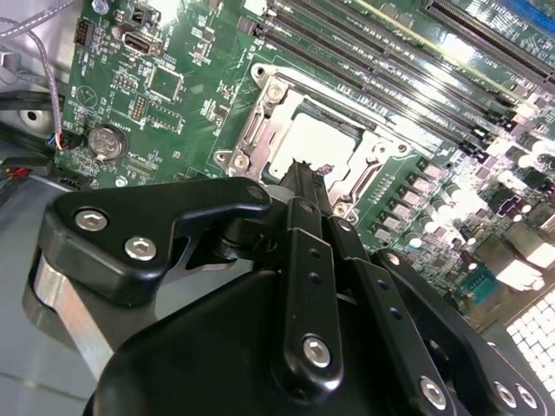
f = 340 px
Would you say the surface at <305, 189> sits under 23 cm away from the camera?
yes
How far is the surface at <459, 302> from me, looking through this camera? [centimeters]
24.7
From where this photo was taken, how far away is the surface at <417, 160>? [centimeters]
20.8
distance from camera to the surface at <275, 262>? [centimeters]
10.3
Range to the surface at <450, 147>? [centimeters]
20.3
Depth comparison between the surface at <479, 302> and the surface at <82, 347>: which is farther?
surface at <479, 302>
